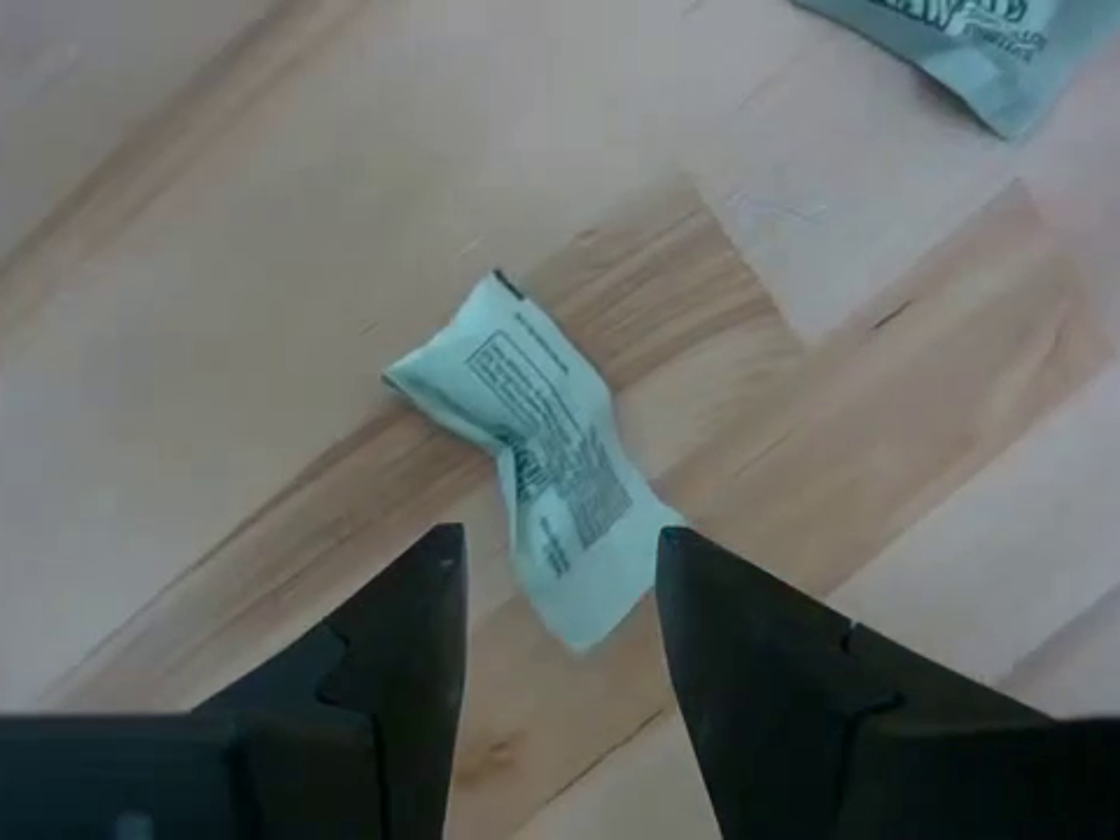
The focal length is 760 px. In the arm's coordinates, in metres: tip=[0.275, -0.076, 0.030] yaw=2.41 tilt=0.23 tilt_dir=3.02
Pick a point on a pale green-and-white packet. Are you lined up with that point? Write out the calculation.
Pale green-and-white packet: pixel (542, 460)
Where the gripper would land: (537, 518)
Error right in the image ≈ 0.001 m
Error up in the image ≈ 0.009 m
Image right, in the arm's axes = (cos(yaw), sin(yaw)) = (cos(2.41), sin(2.41)) = (-0.744, 0.668)
Image up, in the arm's axes = (-sin(yaw), cos(yaw)) = (-0.668, -0.744)
Move = error right * image right + error up * image up = 0.001 * (-0.744, 0.668) + 0.009 * (-0.668, -0.744) = (-0.007, -0.006) m
New position = tip + move = (0.275, -0.076) + (-0.007, -0.006) = (0.268, -0.082) m
Distance to move = sqrt((-0.007)^2 + (-0.006)^2) = 0.009 m
Lined up (within 0.02 m)? 0.009 < 0.02, so yes
